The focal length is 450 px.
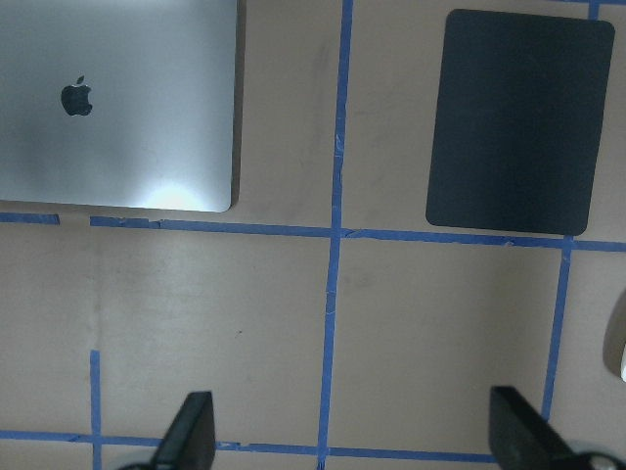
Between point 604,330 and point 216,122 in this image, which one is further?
point 604,330

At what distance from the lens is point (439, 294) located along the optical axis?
46.5cm

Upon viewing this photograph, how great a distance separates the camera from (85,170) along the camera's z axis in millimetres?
439

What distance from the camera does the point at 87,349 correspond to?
467 millimetres

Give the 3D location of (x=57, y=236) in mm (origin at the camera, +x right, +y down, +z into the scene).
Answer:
(-255, 0, 450)

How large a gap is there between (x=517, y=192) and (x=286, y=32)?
27.2cm

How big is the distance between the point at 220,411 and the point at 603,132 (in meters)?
0.48

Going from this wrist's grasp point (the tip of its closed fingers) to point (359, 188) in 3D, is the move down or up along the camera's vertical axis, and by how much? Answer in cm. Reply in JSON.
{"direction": "up", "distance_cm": 10.5}

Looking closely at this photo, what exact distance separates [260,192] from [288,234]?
50mm

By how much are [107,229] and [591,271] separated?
49.1cm

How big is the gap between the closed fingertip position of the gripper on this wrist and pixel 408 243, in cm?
31.2

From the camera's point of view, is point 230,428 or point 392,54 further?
point 230,428

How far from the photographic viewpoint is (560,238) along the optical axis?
0.46 meters

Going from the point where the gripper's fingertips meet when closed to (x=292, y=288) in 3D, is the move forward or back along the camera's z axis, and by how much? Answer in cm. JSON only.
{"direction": "forward", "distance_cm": 30.1}

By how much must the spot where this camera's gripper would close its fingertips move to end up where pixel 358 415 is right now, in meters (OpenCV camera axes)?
(0.035, 0.133, 0.322)

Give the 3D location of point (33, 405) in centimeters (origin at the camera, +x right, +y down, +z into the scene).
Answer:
(-29.5, 17.8, 47.5)

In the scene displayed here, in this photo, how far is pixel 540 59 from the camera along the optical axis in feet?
1.41

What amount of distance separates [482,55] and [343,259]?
0.775 feet

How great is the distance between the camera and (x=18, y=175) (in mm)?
438

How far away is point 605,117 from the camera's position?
1.443 feet

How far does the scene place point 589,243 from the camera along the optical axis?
0.46 meters

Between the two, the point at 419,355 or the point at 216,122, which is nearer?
the point at 216,122

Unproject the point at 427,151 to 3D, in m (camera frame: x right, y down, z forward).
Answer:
(0.111, -0.083, 0.443)

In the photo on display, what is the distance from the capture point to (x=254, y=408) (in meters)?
0.48

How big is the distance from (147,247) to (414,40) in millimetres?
327
